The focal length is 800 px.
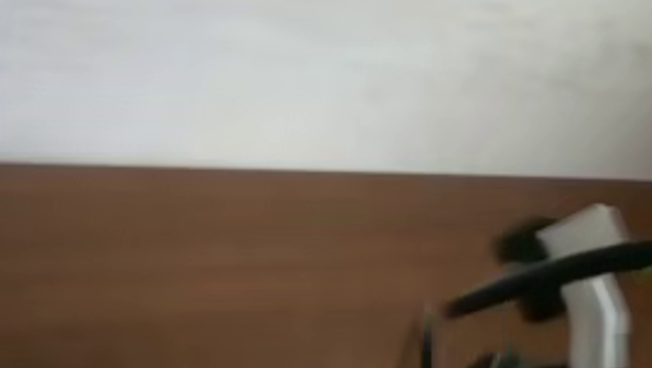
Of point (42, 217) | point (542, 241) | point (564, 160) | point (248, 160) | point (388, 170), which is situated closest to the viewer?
point (542, 241)

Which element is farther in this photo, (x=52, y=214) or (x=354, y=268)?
(x=354, y=268)

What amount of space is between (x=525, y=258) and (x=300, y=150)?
440mm

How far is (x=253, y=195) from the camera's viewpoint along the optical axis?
0.721 m

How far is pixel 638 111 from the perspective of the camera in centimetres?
84.4

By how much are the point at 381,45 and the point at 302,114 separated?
3.62 inches

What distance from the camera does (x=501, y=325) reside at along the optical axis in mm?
697

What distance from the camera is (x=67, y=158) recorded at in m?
0.678

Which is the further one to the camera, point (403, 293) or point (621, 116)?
point (621, 116)

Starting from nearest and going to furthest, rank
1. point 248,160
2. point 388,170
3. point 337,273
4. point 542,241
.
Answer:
point 542,241, point 337,273, point 248,160, point 388,170

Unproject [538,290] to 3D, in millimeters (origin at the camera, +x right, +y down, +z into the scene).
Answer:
(84, 42, 306)

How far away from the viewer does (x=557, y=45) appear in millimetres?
728

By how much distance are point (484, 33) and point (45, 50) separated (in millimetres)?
341

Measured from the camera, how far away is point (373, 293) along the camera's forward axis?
2.244ft

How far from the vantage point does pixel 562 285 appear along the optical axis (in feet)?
0.996

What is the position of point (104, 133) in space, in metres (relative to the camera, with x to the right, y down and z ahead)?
(-0.165, -0.038, 0.668)

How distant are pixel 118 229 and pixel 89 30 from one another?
0.150m

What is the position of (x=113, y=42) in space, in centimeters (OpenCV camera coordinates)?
(-14.4, -9.9, 60.9)

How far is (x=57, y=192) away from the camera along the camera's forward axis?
65.9 cm

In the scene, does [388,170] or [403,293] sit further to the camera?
[388,170]

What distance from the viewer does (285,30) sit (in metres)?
0.638

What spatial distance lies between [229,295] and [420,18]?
270 mm

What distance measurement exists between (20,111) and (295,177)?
0.228 meters
